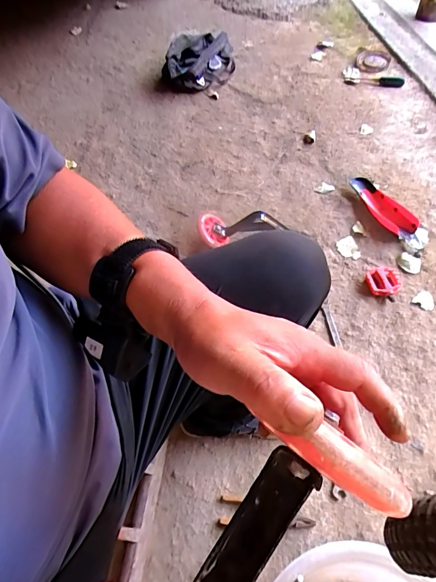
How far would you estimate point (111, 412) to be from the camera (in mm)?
339

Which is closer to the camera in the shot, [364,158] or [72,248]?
[72,248]

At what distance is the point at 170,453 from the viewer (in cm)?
75.1

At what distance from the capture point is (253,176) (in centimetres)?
115.9

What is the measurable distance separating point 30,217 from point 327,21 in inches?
70.74

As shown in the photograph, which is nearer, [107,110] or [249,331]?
[249,331]

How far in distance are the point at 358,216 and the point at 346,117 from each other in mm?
457

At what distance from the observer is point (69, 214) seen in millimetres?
299

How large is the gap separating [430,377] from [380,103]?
0.97 meters

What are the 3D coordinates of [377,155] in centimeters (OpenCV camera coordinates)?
(50.2, -42.5, 114.6)

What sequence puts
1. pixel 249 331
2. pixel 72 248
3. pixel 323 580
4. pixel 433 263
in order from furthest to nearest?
pixel 433 263 > pixel 323 580 > pixel 72 248 > pixel 249 331

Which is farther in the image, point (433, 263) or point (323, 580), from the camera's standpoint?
point (433, 263)

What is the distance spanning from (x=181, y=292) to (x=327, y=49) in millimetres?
1569

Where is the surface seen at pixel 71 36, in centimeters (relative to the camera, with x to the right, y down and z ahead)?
(-67.2, -116.6, 167.6)

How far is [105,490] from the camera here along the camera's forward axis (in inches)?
12.20

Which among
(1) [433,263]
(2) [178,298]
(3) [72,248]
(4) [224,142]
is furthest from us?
(4) [224,142]

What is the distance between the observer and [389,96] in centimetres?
132.0

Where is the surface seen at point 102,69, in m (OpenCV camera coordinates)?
(-0.486, -0.929, 1.530)

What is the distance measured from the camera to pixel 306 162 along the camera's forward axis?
1194mm

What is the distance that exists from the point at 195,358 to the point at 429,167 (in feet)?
3.79

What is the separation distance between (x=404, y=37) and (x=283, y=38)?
0.53m

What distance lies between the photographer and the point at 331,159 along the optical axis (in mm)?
1155

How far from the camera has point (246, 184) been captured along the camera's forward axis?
3.811 ft
